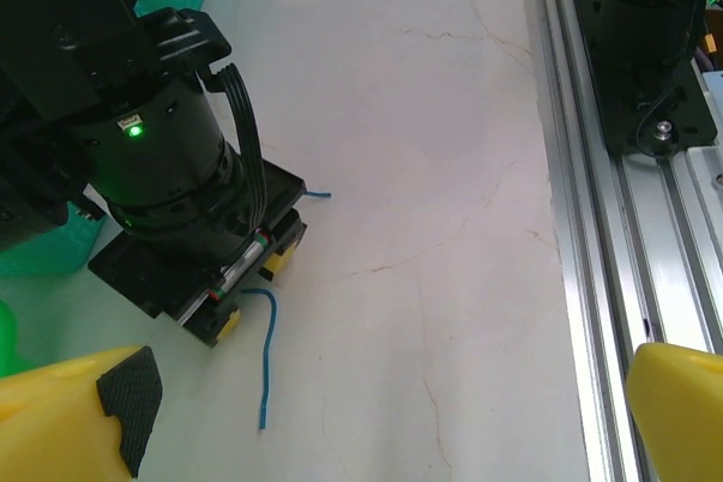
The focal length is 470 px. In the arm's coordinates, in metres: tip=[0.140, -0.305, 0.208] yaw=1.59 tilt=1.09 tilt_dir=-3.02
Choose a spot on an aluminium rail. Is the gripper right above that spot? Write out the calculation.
Aluminium rail: at (576, 206)
Where the gripper would land: (470, 470)
Gap right in the image ≈ 0.089 m
Gap up in the image ≈ 0.153 m
Image right, in the arm's axes = (cos(yaw), sin(yaw)) = (cos(1.59), sin(1.59)) = (-0.019, 1.000)
Image up, in the arm's axes = (-sin(yaw), cos(yaw)) = (-1.000, -0.019)
Move = gap right * image right + gap up * image up = 0.089 * (-0.019, 1.000) + 0.153 * (-1.000, -0.019) = (-0.155, 0.086) m
Target = tip + move = (0.140, -0.305) + (-0.155, 0.086) = (-0.015, -0.219) m
Length of the move = sqrt((-0.155)^2 + 0.086^2) = 0.177 m
Lined up (within 0.02 m)? 0.177 >= 0.02, so no
